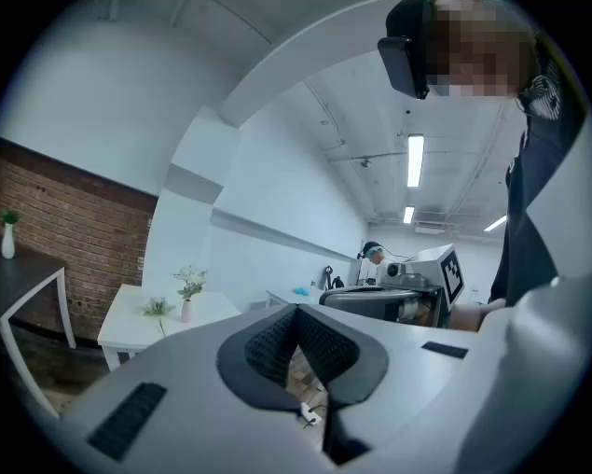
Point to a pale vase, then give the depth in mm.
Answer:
(188,311), 600 mm

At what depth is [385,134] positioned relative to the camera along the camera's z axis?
1661 mm

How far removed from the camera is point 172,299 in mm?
738

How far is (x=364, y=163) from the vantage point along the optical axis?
1.993 m

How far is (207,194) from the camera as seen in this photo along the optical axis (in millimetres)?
949

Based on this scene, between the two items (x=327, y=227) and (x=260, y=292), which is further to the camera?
(x=327, y=227)

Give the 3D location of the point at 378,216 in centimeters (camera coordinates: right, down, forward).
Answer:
(275.0, -70.3, 431.5)

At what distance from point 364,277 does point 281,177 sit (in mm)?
4058

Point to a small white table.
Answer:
(123, 320)

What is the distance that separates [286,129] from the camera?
158.6cm

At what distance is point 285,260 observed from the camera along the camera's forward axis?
2047 mm

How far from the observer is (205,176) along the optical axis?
84.1cm

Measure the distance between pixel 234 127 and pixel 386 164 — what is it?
2729mm

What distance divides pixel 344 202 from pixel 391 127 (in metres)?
1.794

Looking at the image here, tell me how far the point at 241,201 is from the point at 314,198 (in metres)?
1.255

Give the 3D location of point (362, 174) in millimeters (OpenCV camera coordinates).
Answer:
(1382, -1316, 2643)

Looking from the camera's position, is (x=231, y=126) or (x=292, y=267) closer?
(x=231, y=126)

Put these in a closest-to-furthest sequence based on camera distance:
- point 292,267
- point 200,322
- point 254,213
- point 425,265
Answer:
point 425,265, point 200,322, point 254,213, point 292,267

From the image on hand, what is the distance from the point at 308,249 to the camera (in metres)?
2.442
